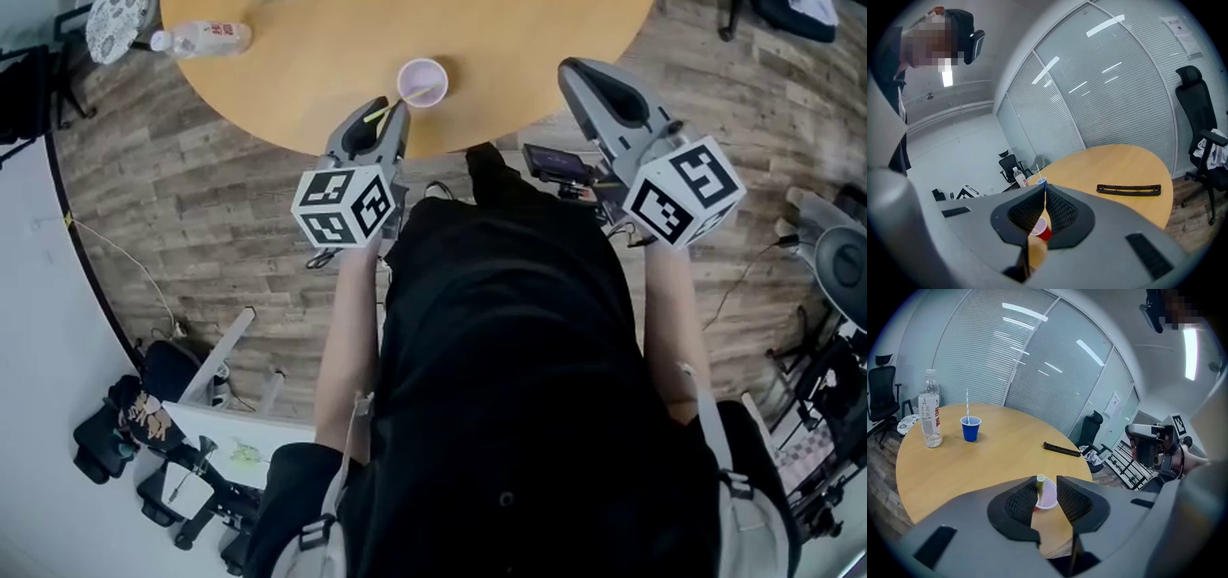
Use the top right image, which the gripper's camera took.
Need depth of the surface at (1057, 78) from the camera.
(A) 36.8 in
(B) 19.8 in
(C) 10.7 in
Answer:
A
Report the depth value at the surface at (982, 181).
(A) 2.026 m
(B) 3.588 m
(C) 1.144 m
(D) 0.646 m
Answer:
A
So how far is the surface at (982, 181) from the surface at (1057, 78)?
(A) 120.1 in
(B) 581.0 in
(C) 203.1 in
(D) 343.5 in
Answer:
A
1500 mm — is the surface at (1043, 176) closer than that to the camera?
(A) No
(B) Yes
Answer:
B
